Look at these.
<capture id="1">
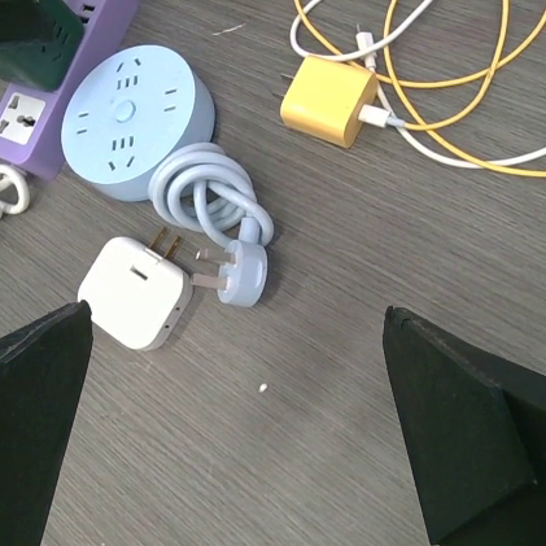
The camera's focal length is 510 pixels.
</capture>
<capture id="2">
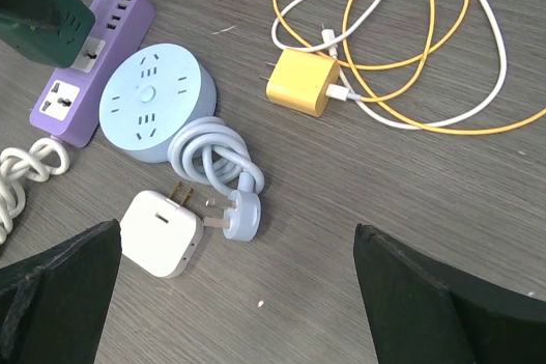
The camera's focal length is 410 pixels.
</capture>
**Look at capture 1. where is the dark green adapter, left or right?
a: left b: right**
a

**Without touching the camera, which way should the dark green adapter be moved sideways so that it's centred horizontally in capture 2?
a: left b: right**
b

